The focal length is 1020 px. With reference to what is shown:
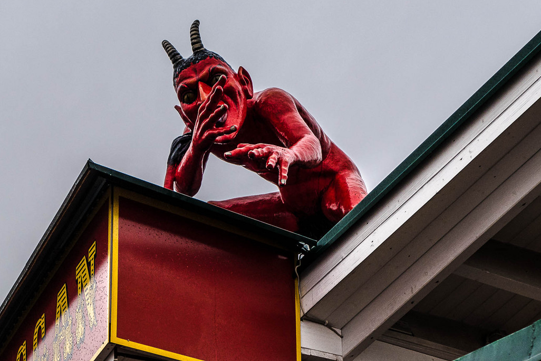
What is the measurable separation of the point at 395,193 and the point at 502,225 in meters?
0.61

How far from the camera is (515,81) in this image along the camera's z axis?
17.2 feet

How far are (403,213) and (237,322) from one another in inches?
44.2

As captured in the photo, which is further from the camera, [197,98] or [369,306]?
[197,98]

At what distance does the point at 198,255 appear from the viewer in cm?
587

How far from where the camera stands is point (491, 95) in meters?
5.32

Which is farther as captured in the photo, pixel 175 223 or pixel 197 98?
pixel 197 98

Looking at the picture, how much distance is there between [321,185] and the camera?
25.3ft

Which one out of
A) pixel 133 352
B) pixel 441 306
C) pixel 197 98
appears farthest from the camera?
pixel 197 98

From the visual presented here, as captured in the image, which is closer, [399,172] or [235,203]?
[399,172]

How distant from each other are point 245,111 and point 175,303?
2266mm

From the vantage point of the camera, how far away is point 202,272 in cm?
583

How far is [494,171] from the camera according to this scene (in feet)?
17.8

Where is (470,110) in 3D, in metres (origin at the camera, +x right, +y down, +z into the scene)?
(1.04, -0.37, 5.38)

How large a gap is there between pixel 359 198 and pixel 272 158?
145 centimetres

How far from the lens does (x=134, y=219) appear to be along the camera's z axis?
225 inches

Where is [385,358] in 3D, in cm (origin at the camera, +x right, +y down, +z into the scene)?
(70, 108, 629)

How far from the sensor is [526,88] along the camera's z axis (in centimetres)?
517

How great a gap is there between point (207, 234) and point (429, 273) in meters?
1.29

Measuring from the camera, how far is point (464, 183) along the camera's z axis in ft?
18.0

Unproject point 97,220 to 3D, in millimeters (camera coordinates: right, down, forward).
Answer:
(-990, 229, 5816)

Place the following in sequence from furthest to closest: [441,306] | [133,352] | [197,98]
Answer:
[197,98] > [441,306] > [133,352]

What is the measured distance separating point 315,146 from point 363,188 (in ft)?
2.91
